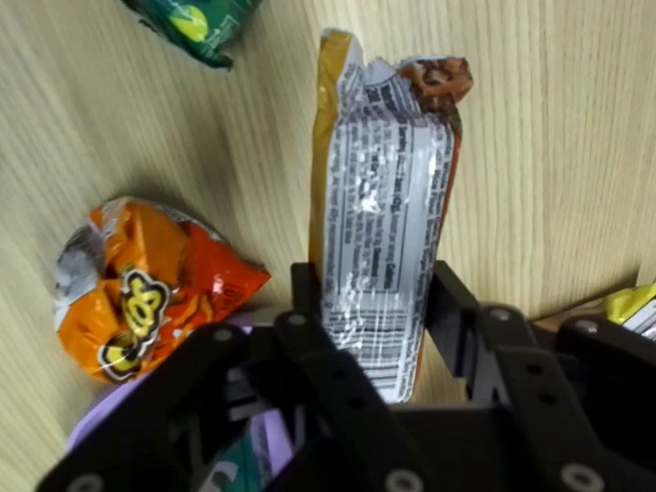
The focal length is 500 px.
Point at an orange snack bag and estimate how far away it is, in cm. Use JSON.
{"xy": [145, 294], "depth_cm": 20.7}
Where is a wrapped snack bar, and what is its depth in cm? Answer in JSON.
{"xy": [384, 184], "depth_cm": 13.8}
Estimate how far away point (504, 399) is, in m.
0.092
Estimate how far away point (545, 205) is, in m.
0.280
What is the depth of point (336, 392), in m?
0.092
